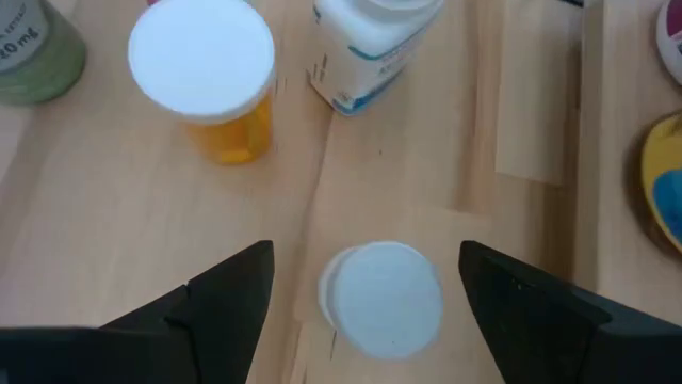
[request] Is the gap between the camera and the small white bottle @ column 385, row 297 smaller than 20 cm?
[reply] yes
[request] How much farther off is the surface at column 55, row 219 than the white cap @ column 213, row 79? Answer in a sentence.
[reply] The depth of the surface at column 55, row 219 exceeds that of the white cap @ column 213, row 79 by 4.6 cm.
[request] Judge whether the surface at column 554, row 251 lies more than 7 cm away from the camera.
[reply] yes
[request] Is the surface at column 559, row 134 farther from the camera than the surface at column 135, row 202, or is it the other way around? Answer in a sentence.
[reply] Ranking the surface at column 559, row 134 and the surface at column 135, row 202 by depth, the farther comes out as the surface at column 559, row 134.
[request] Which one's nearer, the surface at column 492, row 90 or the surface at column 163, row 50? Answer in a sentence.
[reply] When the surface at column 492, row 90 and the surface at column 163, row 50 are compared by distance to the camera, the closer is the surface at column 163, row 50.
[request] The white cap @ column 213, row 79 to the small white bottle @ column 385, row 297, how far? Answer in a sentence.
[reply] Taking depth into account, the white cap @ column 213, row 79 and the small white bottle @ column 385, row 297 are 8.4 cm apart.
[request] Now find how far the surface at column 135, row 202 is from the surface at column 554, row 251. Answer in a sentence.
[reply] Measured in 3D, the distance from the surface at column 554, row 251 to the surface at column 135, row 202 is 21.3 cm.
